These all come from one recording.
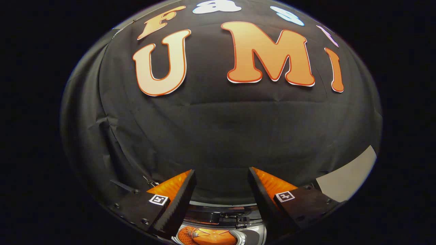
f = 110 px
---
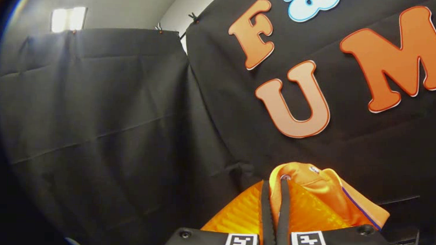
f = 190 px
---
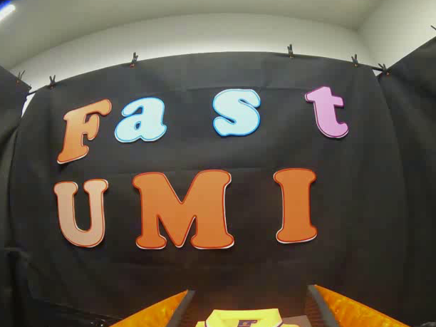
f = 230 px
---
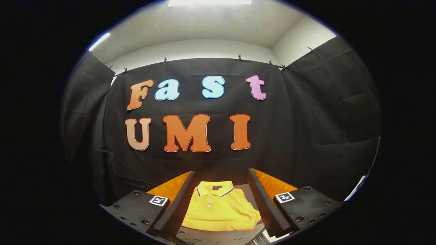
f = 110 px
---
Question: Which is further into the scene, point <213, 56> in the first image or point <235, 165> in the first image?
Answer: It's point <235, 165> in the first image.

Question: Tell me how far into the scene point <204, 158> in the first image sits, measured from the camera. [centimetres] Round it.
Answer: Somewhere near 54 centimetres.

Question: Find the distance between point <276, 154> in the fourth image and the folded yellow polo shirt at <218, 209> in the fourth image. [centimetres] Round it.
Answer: Straight line: 85 centimetres.

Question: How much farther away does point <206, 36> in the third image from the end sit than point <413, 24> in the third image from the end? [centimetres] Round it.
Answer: Point <206, 36> in the third image from the end sits 89 centimetres further back.

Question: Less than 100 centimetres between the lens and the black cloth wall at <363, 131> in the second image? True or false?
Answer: True.

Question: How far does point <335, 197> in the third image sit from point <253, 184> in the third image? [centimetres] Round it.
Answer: approx 36 centimetres

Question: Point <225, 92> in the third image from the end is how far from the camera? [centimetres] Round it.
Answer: Close to 107 centimetres.

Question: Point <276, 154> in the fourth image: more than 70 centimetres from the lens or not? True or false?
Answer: True.

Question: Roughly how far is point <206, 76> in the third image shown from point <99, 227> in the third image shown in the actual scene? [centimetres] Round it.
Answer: Close to 99 centimetres.

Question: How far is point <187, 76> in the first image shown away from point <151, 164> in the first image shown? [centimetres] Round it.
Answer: Roughly 68 centimetres.

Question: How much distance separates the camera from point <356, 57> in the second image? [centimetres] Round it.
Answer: Approximately 51 centimetres.

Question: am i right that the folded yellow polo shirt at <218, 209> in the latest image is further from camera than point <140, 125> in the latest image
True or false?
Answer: False.

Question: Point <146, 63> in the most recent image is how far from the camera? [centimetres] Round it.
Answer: 104 centimetres, roughly.

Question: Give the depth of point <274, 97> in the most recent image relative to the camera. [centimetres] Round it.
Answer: Around 108 centimetres.

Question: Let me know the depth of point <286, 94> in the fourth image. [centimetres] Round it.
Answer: Depth: 111 centimetres.

